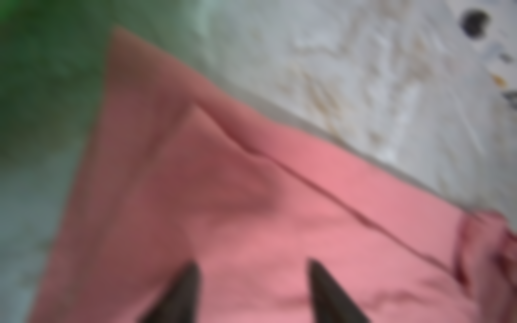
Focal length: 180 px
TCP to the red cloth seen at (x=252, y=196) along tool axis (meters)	0.035
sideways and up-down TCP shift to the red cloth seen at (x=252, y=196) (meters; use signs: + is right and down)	[-0.001, -0.020]
